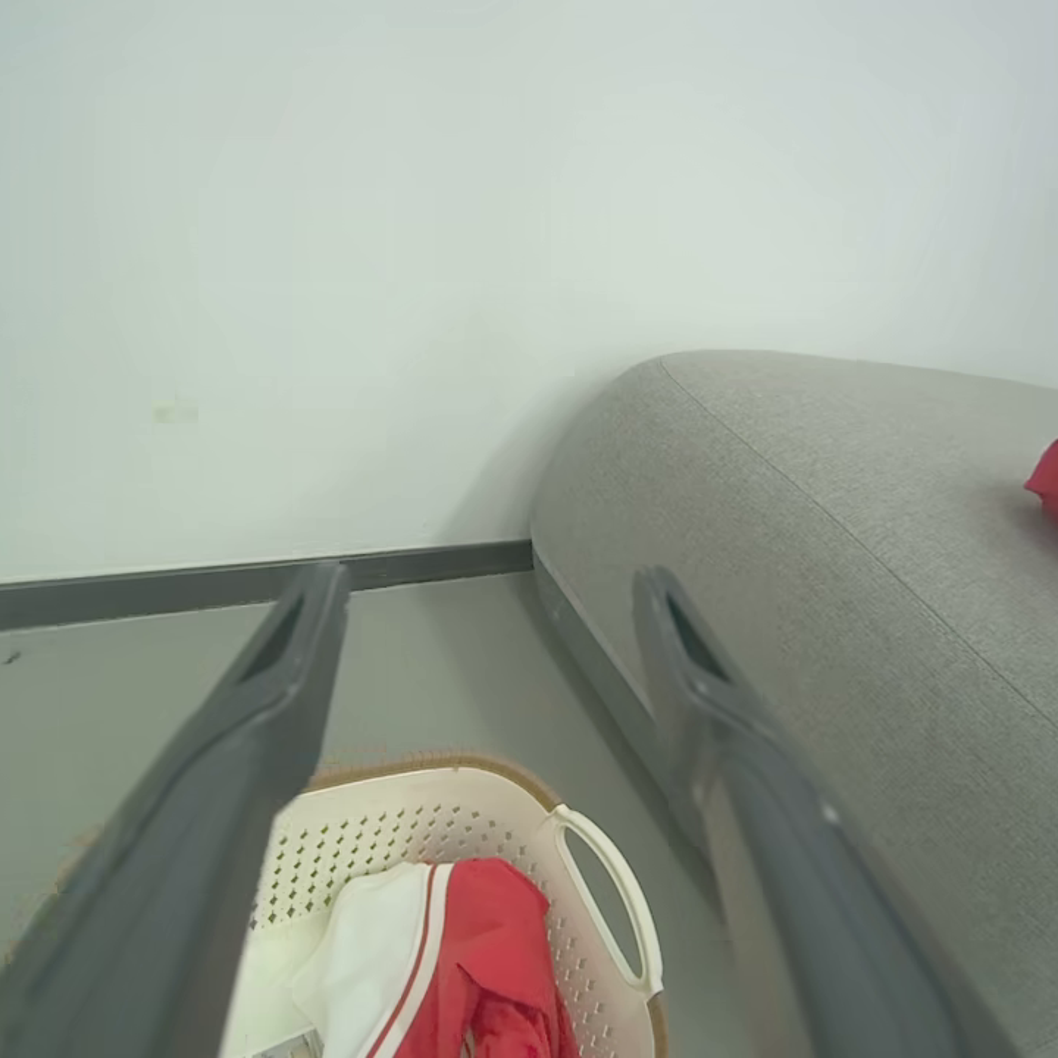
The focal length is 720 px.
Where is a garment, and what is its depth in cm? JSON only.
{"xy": [425, 972], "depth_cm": 40.8}
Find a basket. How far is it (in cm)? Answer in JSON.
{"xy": [444, 810], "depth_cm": 48.6}
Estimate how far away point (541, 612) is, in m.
0.809
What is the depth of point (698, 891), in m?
0.607
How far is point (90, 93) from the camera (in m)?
0.382
